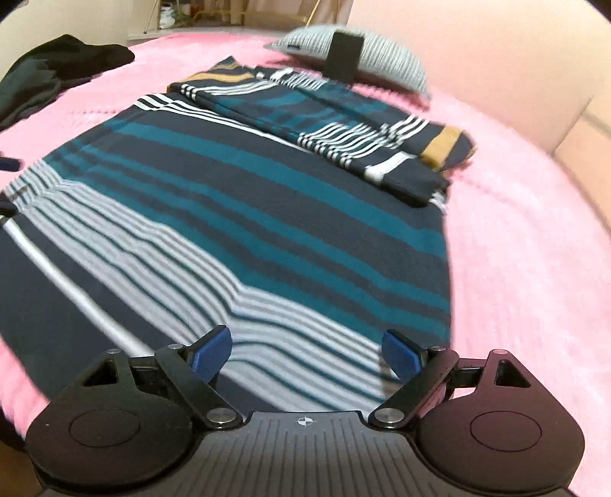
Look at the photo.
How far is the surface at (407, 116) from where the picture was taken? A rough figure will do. 42 centimetres, roughly.
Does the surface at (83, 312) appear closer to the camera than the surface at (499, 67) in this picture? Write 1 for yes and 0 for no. 1
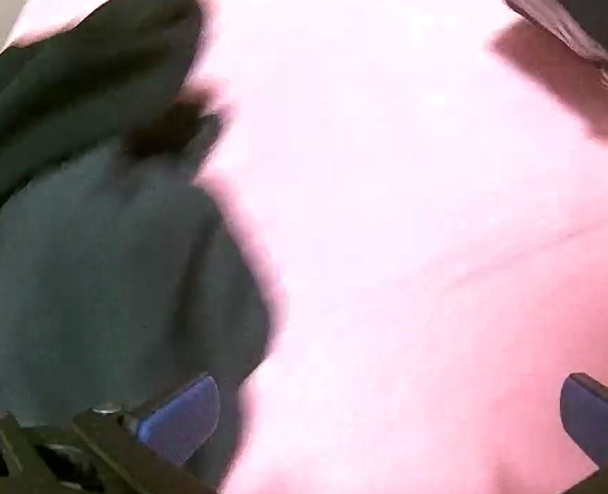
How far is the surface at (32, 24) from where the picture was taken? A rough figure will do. 61 centimetres, roughly.
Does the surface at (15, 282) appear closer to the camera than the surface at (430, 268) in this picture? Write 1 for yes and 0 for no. 1
